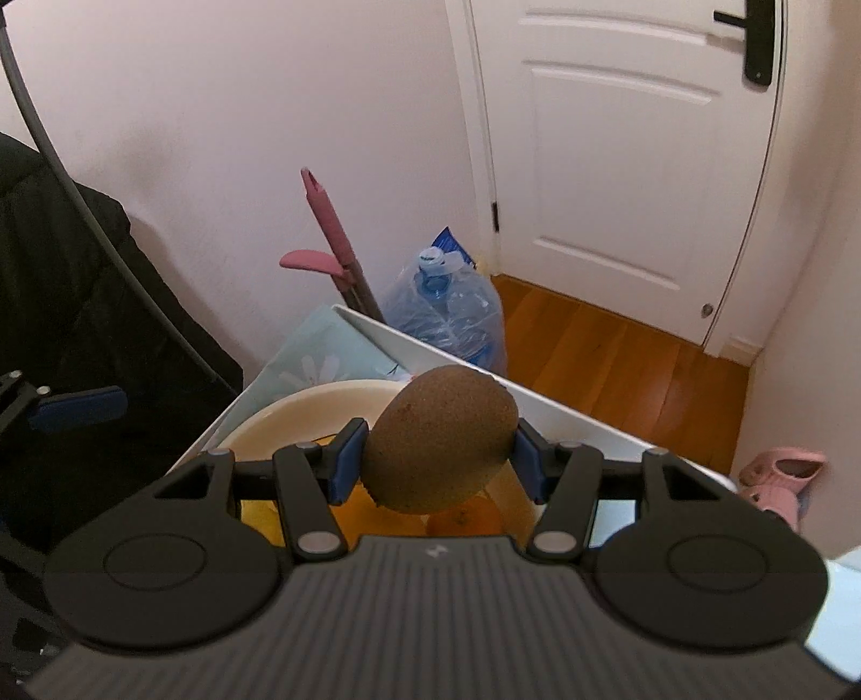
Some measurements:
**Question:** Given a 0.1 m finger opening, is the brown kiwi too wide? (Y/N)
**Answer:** N

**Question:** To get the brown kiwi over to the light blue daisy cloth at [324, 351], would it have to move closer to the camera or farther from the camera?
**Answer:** Farther

